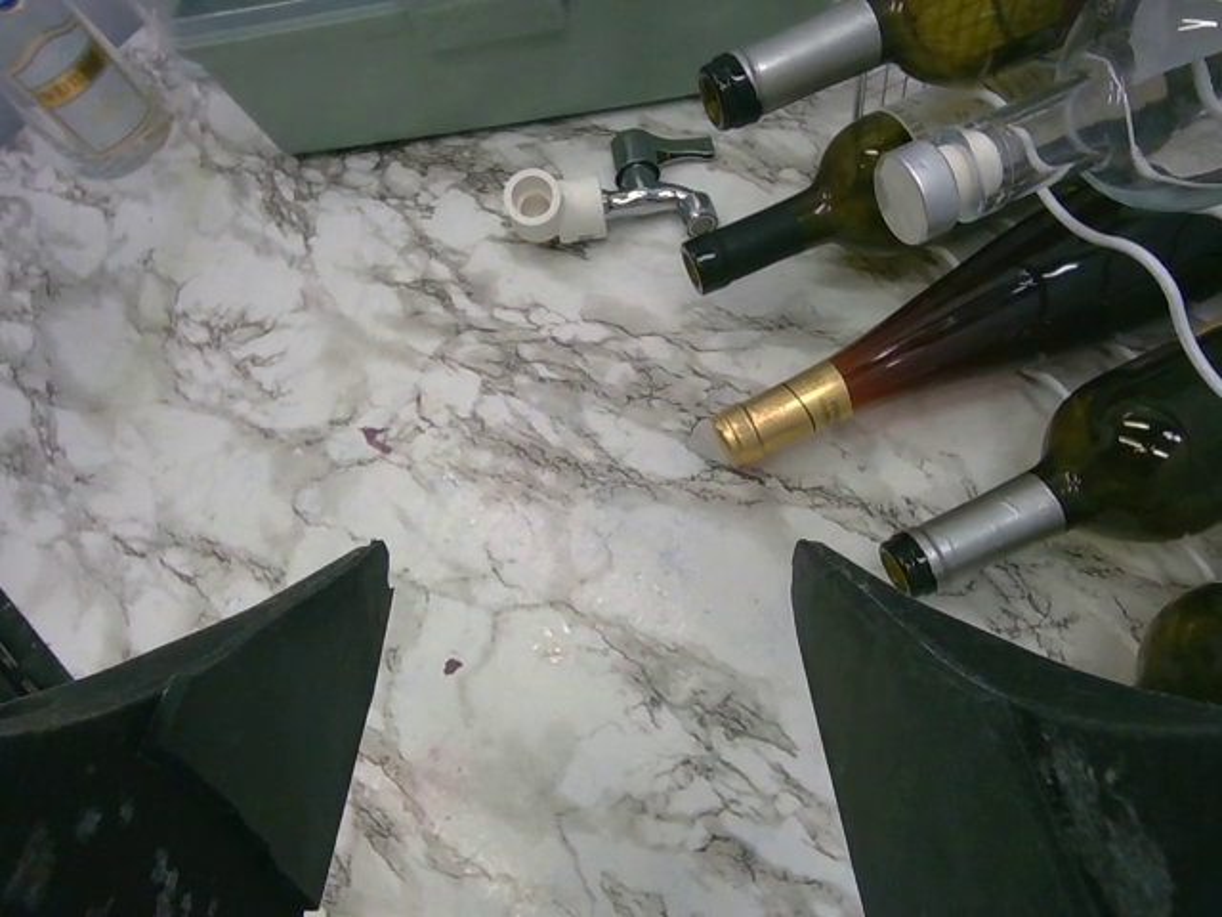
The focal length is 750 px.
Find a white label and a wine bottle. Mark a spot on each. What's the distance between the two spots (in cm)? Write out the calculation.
White label: at (65, 71), depth ≈ 53.3 cm
Wine bottle: at (1037, 291), depth ≈ 33.4 cm
Offset in the image plane ≈ 62.1 cm
Depth offset = 53.3 - 33.4 = 19.9 cm
Total distance = √(offset in the image plane² + depth offset²) = √(62.1² + 19.9²) = 65.2 cm
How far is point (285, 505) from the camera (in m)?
0.436
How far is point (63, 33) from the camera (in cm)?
52.5
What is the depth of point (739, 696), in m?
0.345
